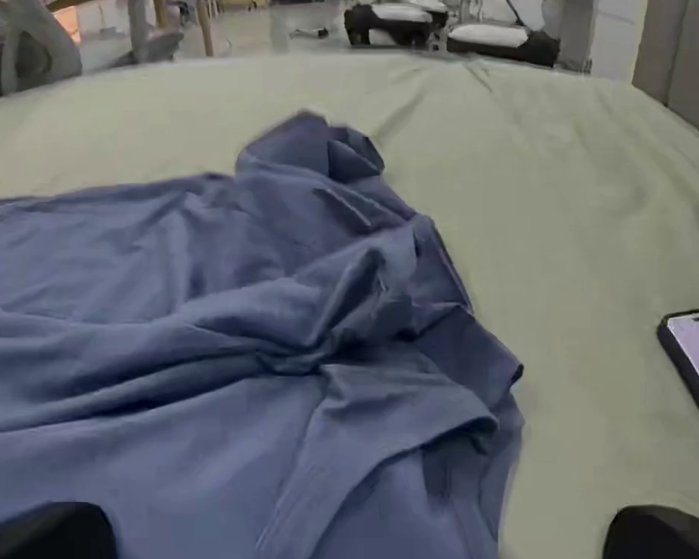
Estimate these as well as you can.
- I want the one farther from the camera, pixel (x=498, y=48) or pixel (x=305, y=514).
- Pixel (x=498, y=48) sits farther back.
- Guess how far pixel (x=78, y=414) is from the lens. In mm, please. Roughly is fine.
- That's 171mm.
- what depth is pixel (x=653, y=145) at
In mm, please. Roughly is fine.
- 457mm, roughly.
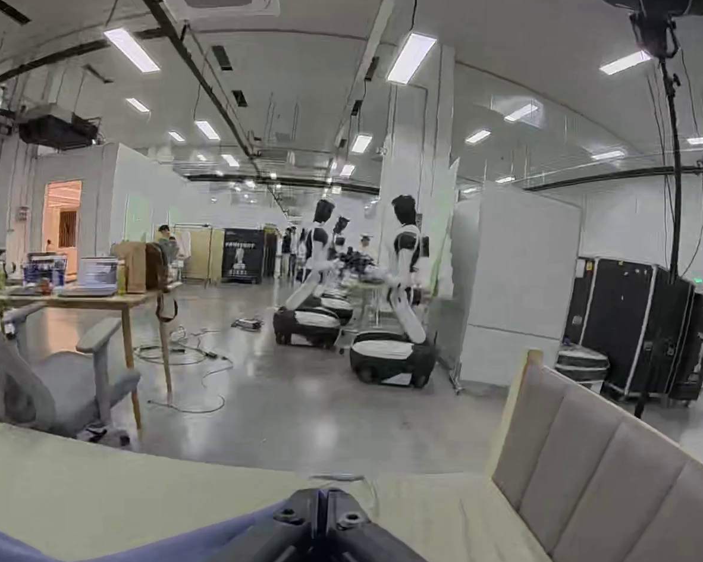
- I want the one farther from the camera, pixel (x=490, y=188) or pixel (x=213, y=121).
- Pixel (x=213, y=121) sits farther back.
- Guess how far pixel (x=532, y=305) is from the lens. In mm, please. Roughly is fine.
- That's 2661mm.
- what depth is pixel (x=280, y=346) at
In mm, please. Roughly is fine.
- 3357mm, roughly.
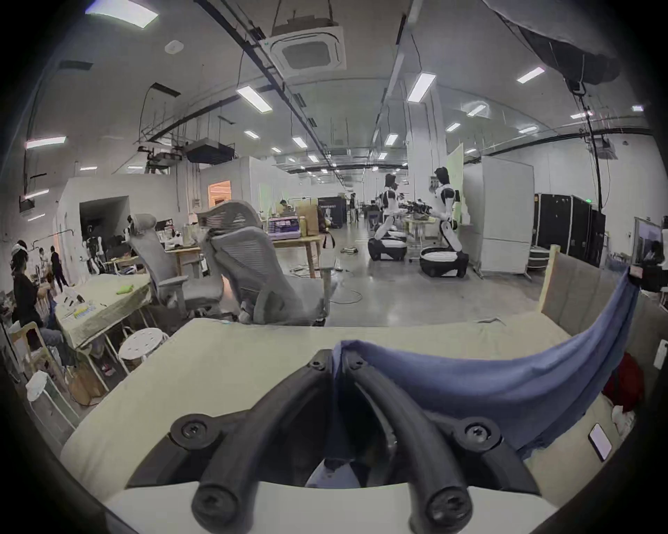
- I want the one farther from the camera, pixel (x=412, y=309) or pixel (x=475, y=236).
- Pixel (x=475, y=236) sits farther back.
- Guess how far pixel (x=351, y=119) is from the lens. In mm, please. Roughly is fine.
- That's 6009mm.
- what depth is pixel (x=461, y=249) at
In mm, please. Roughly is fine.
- 2462mm, roughly.
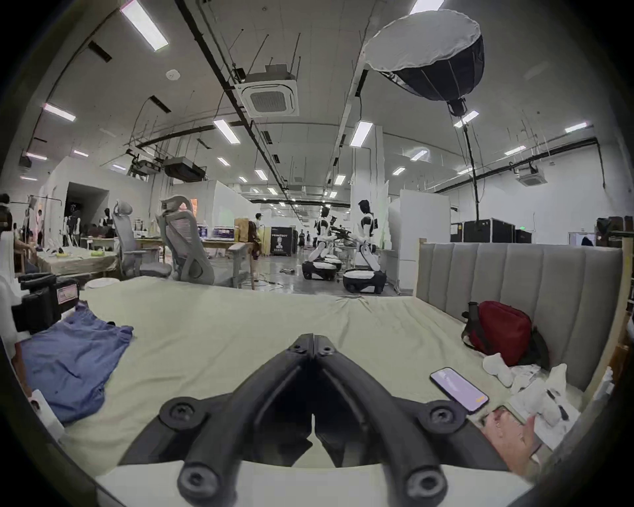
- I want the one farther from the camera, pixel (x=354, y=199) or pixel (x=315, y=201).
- Pixel (x=315, y=201) sits farther back.
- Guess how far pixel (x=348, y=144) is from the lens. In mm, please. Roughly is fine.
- That's 6034mm.
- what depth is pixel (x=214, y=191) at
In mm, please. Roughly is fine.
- 6204mm, roughly.
